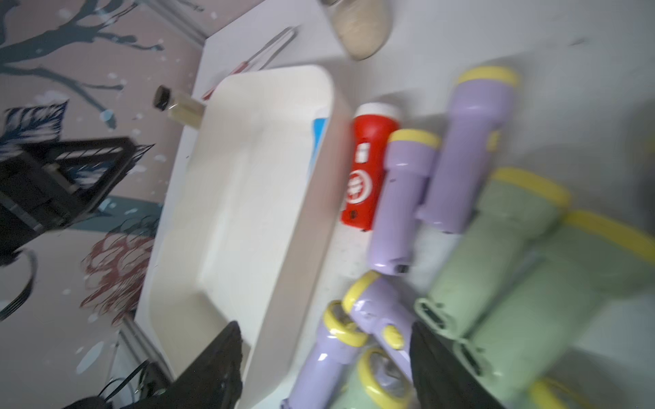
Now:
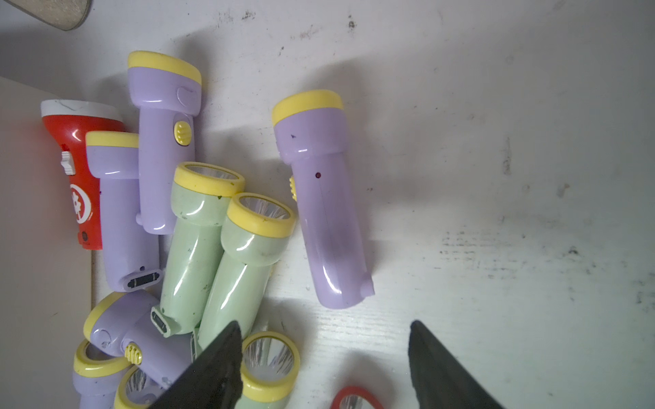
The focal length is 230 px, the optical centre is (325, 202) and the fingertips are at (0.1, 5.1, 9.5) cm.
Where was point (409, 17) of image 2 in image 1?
out of view
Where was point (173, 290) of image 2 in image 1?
[460, 289]
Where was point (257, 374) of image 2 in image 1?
out of view
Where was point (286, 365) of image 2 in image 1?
out of view
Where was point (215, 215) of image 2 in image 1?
[543, 225]
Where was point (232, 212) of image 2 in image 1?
[591, 226]
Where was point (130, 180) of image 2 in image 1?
[420, 175]
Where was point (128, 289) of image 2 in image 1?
[393, 272]
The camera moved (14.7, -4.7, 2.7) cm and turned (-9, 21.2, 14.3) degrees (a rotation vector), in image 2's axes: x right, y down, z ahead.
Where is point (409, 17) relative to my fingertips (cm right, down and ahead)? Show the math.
Match in image 1: out of view, so can't triangulate
Depth by eye ≈ 14.9 cm
Right of the camera ≈ 5.5 cm
Down from the camera ≈ -11.2 cm
Offset = (right, down, depth) - fingertips = (5.5, -11.2, 14.9) - (0.1, 5.1, 9.5) = (5.4, -16.3, 5.4) cm
Is that point where the fingertips would close? no
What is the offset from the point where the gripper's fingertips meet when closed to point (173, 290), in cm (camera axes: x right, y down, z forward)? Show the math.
Match in image 1: (460, 289)
Lens distortion: small
Corrected for the turn = (460, 289) rotated by (9, -21.2, -14.3) degrees = (370, 221)
Shift in x = 370 - 173 = 197 px
Pixels from centre = 370 - 325 = 45 px
Depth = (focal length · move right - pixels from centre · move ahead) / shift = (230 · 14.7 - 45 · 2.7) / 197 = (3381 - 121.5) / 197 = 3259.5 / 197 = 16.5 cm
Right of the camera ≈ -11.0 cm
Down from the camera ≈ 6.0 cm
Offset = (right, down, depth) - fingertips = (-11.0, 6.0, 16.5) - (0.1, 5.1, 9.5) = (-11.1, 0.9, 7.0) cm
Is that point where the fingertips would close? no
